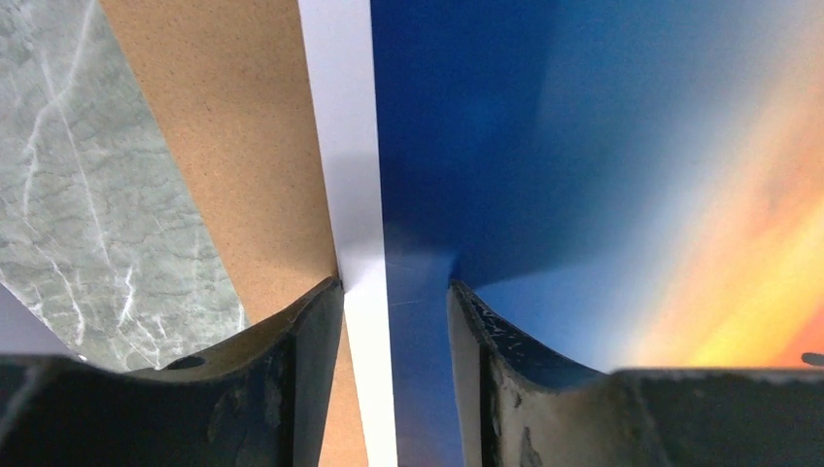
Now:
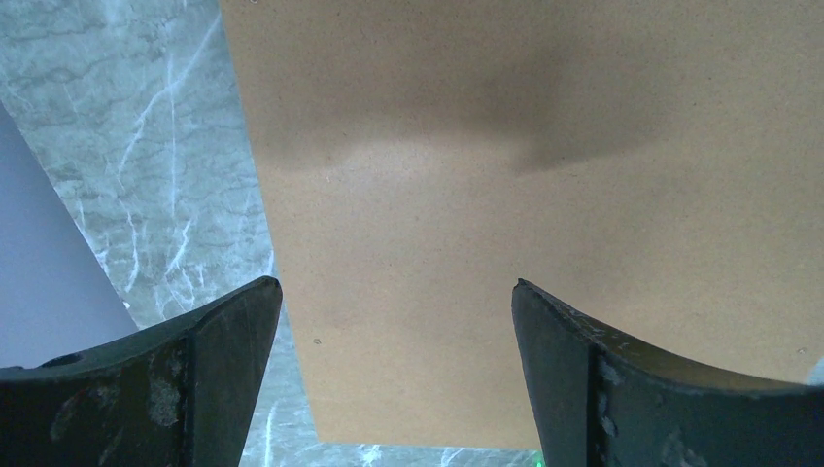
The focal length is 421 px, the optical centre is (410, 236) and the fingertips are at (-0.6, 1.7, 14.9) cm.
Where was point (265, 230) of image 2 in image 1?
[226, 276]
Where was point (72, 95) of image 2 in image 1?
out of view
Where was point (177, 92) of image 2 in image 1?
[67, 107]
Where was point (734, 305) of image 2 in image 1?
out of view
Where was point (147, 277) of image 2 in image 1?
[97, 330]
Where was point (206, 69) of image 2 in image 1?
[98, 72]
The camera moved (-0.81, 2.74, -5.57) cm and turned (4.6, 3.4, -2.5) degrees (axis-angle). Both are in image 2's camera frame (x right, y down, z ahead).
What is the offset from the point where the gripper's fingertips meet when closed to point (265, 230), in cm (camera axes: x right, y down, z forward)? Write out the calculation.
In image 1: (226, 276)
Lens distortion: small
With the camera's turn undone = (226, 276) rotated by (-4.6, -3.4, 2.5) degrees = (191, 303)
Disparity in x = 191 - 265 = -74 px
Pixels from centre = 191 - 410 = -219 px
Depth = (focal length · move right - pixels from centre · move ahead) / disparity = (421 · (-0.81) - (-219) · (-5.57)) / (-74) = (-341.01 - 1219.83) / (-74) = -1560.84 / (-74) = 21.1 cm
Right of the camera = (x - centre x) · depth / focal length = (265 - 410) · 21.1 / 421 = -7.3 cm
Down from the camera = (y - centre y) · depth / focal length = (230 - 236) · 21.1 / 421 = -0.3 cm
Offset = (right, down, depth) - fingertips = (-7.3, -0.3, 21.1) - (-0.6, 1.7, 14.9) = (-6.7, -2.0, 6.2) cm
Is that point where the fingertips would close? no
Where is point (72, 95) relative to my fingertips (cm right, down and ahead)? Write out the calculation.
In image 1: out of view, so can't triangulate
Depth ≈ 17.5 cm
Right of the camera ≈ -14.3 cm
Down from the camera ≈ -5.9 cm
Offset = (right, down, depth) - fingertips = (-14.3, -5.9, 17.5) - (-0.6, 1.7, 14.9) = (-13.7, -7.6, 2.6) cm
Is that point where the fingertips would close? no
